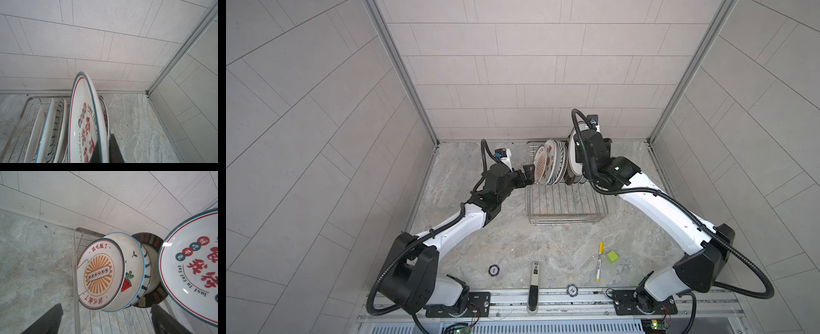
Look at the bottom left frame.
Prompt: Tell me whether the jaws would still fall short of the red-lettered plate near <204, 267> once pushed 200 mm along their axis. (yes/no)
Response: No.

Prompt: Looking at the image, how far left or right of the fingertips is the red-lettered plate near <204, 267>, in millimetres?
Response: 201 mm right.

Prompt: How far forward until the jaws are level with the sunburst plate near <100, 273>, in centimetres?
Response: Approx. 15.0 cm.

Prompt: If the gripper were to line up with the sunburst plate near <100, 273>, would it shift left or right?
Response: Left.

